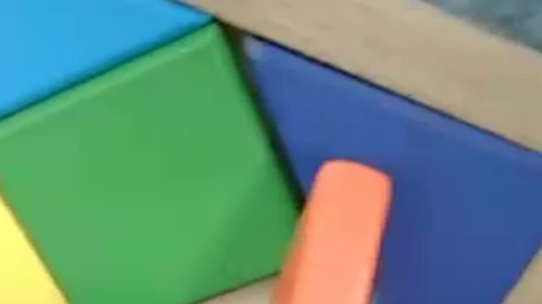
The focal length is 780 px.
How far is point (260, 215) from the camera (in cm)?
10.3
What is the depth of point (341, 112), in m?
0.10
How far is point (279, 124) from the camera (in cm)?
9.7
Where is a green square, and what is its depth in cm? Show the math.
Pixel: (143, 184)
Opposite edges: (34, 243), (269, 136)
Size in the image = sqrt((269 - 34)^2 + (243 - 136)^2) = 258 px
True size: about 3.5 cm
Distance from the camera = focal length * true size / size in the image = 780 * 3.5 / 258 = 10.6 cm
